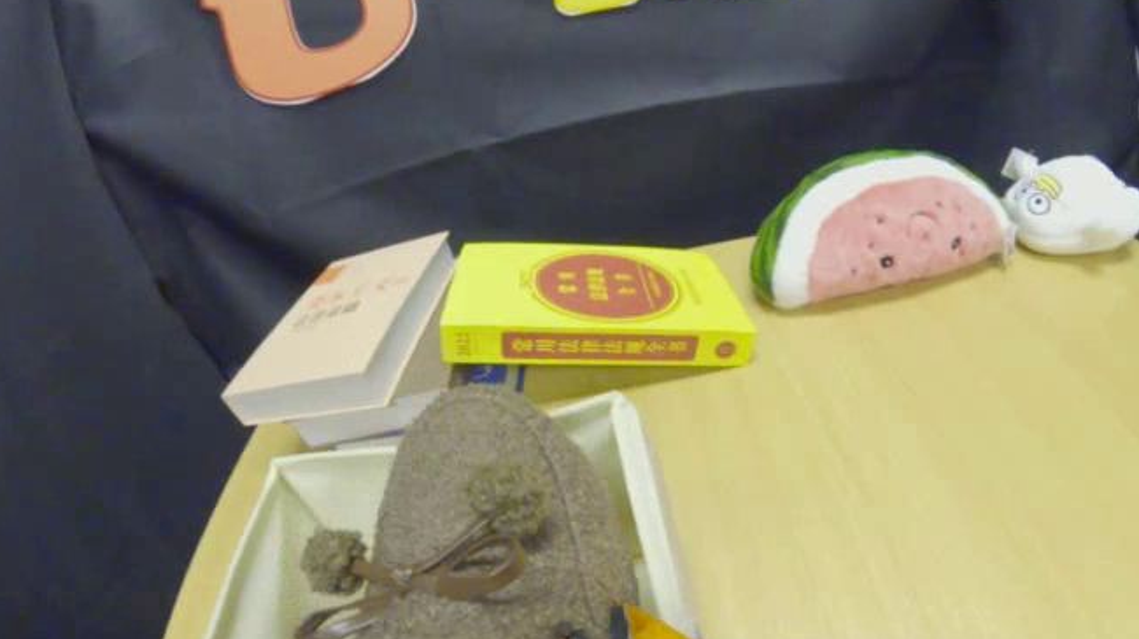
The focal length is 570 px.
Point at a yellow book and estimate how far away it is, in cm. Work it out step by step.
Location: (594, 305)
Edge pixels: (445, 304), (743, 304)
Span in pixels = 743 - 445 = 298 px
Real span ≈ 26.8 cm
Depth = focal length · real span / span in pixels = 570 · 26.8 / 298 = 51.3 cm
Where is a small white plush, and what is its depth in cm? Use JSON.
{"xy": [1073, 205], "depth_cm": 48.0}
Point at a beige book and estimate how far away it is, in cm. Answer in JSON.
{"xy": [346, 328], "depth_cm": 48.2}
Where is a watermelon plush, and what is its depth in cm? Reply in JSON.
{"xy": [880, 228], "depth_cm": 49.8}
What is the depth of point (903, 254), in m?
0.507
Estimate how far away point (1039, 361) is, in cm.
41.8
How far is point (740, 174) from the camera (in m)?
0.767
